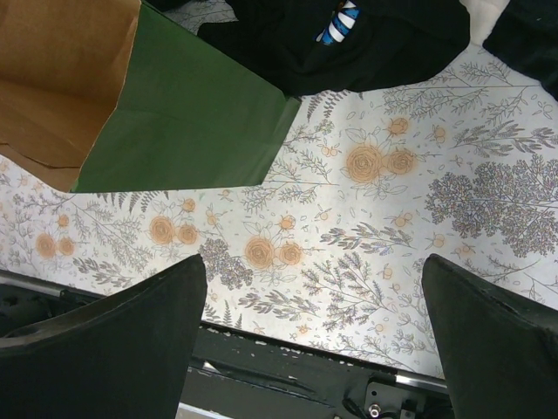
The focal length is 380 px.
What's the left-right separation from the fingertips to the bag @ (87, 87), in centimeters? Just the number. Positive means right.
-25.2
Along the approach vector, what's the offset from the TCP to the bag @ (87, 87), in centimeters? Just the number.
29.0
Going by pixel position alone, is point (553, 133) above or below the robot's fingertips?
above
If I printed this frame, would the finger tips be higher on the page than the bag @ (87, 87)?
no
